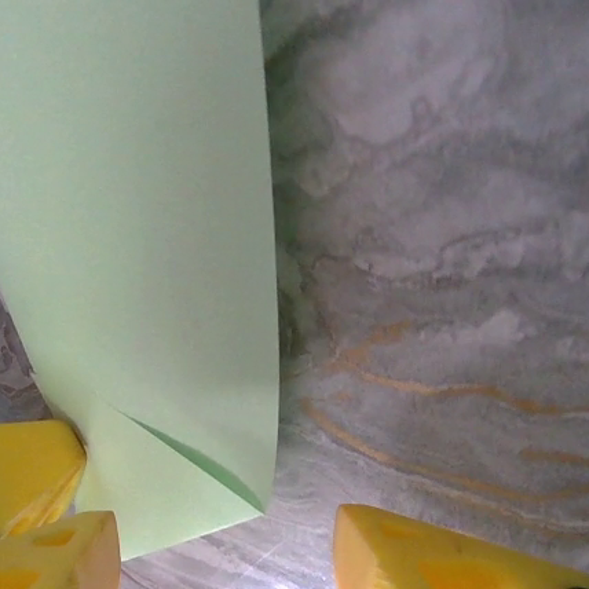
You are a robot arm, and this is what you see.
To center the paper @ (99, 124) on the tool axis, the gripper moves 2.6 cm to the left and 6.3 cm up.
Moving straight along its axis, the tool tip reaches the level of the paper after 4.6 cm.
